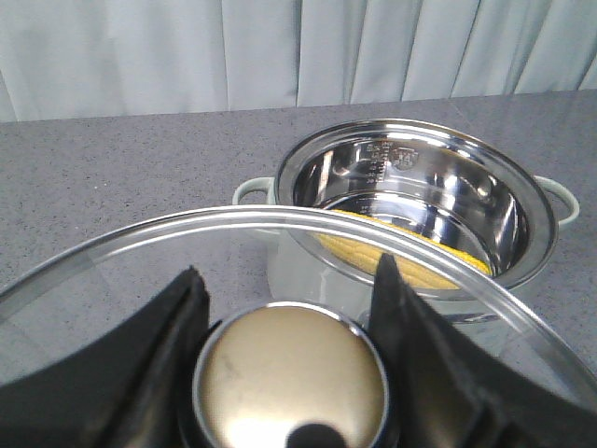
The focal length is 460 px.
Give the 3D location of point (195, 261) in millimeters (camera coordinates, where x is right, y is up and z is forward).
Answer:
(-108, -61, 478)

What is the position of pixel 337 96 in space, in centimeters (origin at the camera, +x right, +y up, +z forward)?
(6.5, 18.2, 78.2)

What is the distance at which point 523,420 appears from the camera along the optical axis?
2.52 inches

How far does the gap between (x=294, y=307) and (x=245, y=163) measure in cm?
55.3

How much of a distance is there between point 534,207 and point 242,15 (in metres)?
0.472

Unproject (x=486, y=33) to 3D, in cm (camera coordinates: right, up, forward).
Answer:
(30.8, 28.0, 76.0)

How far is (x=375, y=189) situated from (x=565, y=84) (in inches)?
23.24

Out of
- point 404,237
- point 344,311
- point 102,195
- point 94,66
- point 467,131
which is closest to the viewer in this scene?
point 404,237

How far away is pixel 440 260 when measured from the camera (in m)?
0.187

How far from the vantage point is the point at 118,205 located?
1.857 feet

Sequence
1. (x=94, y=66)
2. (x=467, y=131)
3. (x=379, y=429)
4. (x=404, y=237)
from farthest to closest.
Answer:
(x=467, y=131), (x=94, y=66), (x=404, y=237), (x=379, y=429)

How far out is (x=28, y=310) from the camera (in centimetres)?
15.8

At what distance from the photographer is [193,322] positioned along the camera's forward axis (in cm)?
10.4

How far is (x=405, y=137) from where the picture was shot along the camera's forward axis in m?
0.482

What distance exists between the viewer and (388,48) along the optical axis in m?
0.747

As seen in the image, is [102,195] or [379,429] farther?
[102,195]

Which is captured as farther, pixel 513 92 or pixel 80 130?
pixel 513 92

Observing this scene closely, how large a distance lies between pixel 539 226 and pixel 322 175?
0.199 metres

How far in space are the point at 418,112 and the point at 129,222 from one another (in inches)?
19.73

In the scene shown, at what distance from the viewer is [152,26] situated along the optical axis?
25.55 inches

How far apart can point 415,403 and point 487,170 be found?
391mm

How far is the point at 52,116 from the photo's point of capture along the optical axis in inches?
27.75

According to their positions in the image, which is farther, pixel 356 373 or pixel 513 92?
pixel 513 92
